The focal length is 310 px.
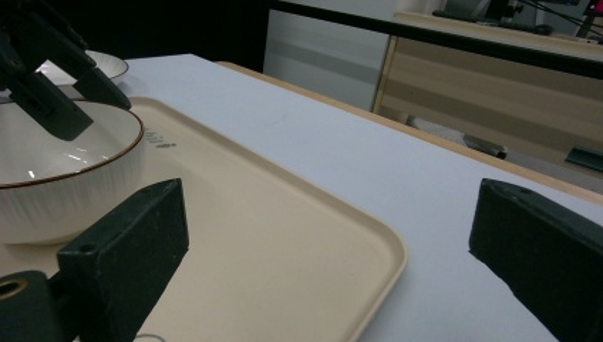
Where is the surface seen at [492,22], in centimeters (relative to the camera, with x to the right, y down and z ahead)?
(92.2, -71.3, 147.5)

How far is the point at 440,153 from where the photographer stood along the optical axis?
399 millimetres

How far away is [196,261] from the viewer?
19.7cm

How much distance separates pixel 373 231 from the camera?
0.787 ft

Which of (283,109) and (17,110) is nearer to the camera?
(17,110)

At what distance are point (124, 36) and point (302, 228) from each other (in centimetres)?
108.8

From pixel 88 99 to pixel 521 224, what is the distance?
0.293 meters

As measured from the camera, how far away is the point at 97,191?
0.170 m

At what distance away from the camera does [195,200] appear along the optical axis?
0.250 meters

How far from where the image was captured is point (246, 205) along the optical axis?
0.252m

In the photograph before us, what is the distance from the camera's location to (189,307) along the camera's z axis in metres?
0.170

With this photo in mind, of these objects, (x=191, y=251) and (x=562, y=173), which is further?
(x=562, y=173)

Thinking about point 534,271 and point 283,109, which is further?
point 283,109

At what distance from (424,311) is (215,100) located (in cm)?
38.4

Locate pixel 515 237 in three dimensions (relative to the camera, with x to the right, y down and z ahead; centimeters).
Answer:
(5.6, 1.7, 8.0)

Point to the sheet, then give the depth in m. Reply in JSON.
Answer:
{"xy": [327, 250], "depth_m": 0.221}

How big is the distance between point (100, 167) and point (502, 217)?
182 millimetres

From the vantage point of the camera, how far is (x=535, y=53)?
850 mm
